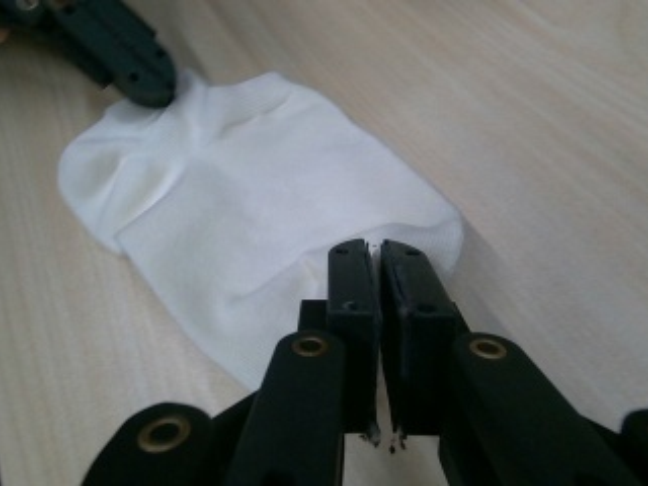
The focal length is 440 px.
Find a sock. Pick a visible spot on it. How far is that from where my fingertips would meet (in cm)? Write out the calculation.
Where the fingertips would meet: at (364, 268), depth ≈ 11.2 cm
Sock: at (246, 191), depth ≈ 13.8 cm
Forward = object depth - fingertip depth = 13.8 - 11.2 = 2.6 cm
Right of the fingertips ≈ -3.5 cm
Down from the fingertips ≈ -2.3 cm
Straight-line distance = √(forward² + right² + down²) = √(2.6² + (-3.5)² + (-2.3)²) = 4.9 cm
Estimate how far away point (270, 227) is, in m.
0.13
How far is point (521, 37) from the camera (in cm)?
15.7
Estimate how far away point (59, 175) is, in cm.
16.9
